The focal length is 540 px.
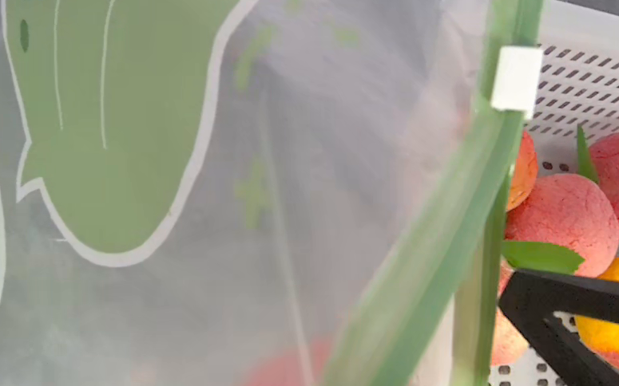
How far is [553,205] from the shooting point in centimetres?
30.2

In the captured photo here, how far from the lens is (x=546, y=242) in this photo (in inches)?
11.71

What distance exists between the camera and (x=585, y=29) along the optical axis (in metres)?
0.287

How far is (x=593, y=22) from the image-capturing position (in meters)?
0.288

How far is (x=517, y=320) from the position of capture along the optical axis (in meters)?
0.156
